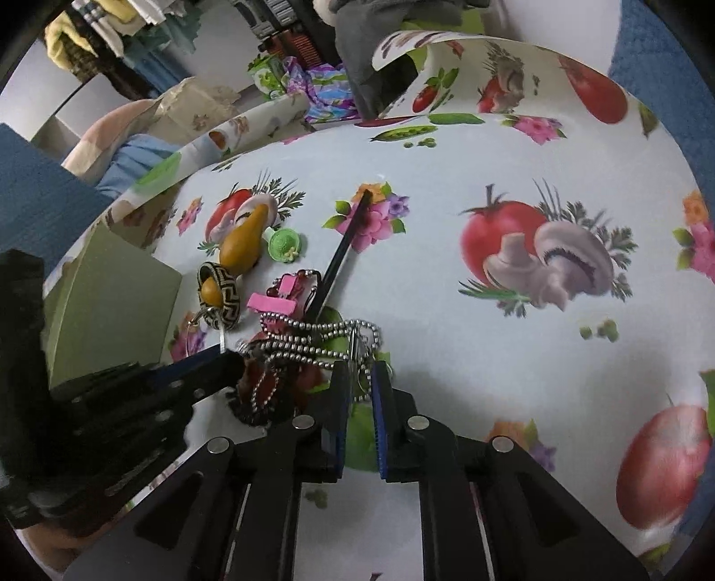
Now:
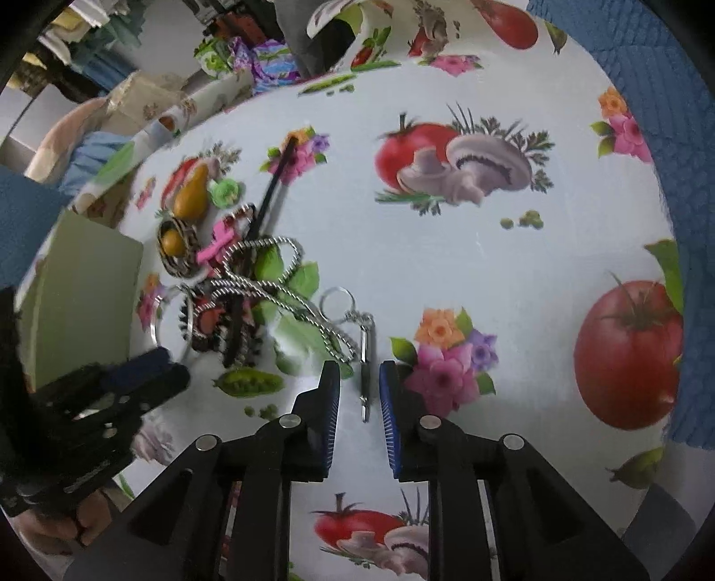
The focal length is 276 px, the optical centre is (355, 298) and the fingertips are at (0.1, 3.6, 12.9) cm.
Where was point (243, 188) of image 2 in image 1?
[305, 242]
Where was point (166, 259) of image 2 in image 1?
[204, 306]
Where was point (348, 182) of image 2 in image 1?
[428, 261]
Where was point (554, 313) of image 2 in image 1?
[612, 430]
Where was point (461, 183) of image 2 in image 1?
[548, 281]
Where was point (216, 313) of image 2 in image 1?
[270, 383]
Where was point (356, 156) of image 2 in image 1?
[437, 229]
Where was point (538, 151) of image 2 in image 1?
[621, 251]
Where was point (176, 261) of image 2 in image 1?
[214, 312]
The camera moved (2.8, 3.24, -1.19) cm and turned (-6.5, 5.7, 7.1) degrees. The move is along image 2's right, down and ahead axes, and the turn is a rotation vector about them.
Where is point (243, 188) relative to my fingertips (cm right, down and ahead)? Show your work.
In image 1: (305, 242)
Lens distortion: too large to triangulate
Depth by eye ≈ 19.1 cm
Right of the camera ≈ -8.8 cm
Down from the camera ≈ -8.6 cm
Offset = (right, down, depth) - fingertips = (-8.8, -8.6, 19.1) - (0.1, 3.6, 12.9) = (-8.9, -12.2, 6.2) cm
If I closed now, would that point be between the fingertips? no
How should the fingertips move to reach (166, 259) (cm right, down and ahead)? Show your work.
In image 1: (204, 306)
Lens distortion: too large to triangulate
Depth by eye ≈ 18.1 cm
Right of the camera ≈ -15.1 cm
Down from the camera ≈ -3.1 cm
Offset = (right, down, depth) - fingertips = (-15.1, -3.1, 18.1) - (0.1, 3.6, 12.9) = (-15.2, -6.7, 5.2) cm
If I closed now, would that point be between the fingertips? no
